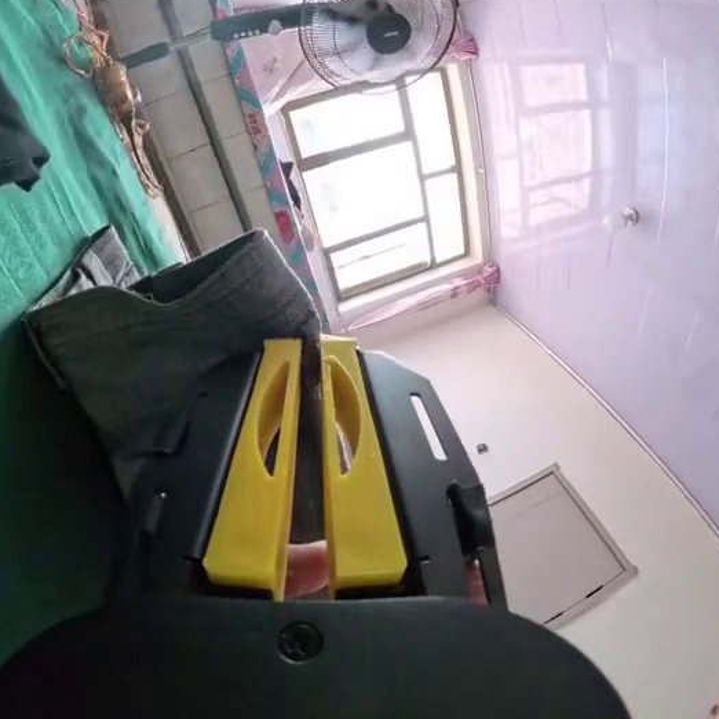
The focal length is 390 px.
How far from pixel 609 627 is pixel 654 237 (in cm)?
279.4

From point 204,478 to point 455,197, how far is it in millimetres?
4592

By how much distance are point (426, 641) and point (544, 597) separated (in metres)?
3.250

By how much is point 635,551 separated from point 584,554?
445 millimetres

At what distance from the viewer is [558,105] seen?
2583 mm

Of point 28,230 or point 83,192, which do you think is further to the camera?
point 83,192

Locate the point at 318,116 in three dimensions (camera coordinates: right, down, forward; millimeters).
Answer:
(-335, -2293, 3235)

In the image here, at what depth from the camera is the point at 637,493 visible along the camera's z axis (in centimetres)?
279.6

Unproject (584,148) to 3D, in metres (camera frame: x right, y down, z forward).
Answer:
(1.845, -1.637, 2.564)

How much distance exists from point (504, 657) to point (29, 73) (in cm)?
61.3

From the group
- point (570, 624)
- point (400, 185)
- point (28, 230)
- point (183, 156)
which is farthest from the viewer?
point (400, 185)

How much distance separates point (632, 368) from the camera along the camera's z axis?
3.006 meters

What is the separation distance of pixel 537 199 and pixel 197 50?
3287mm

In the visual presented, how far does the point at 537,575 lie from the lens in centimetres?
256.6

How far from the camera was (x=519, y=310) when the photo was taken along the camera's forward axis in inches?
175.09

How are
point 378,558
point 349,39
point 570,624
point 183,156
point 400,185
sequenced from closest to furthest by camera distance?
point 378,558, point 349,39, point 183,156, point 570,624, point 400,185

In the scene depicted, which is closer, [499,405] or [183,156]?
[183,156]

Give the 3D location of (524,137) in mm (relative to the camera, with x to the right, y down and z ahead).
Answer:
(1601, -2047, 3148)

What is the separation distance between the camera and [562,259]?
3.409 meters

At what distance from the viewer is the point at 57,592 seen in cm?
15.3

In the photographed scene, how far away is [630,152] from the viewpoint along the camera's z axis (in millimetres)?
2170

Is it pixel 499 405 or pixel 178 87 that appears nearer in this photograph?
pixel 178 87

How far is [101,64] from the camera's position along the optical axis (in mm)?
443
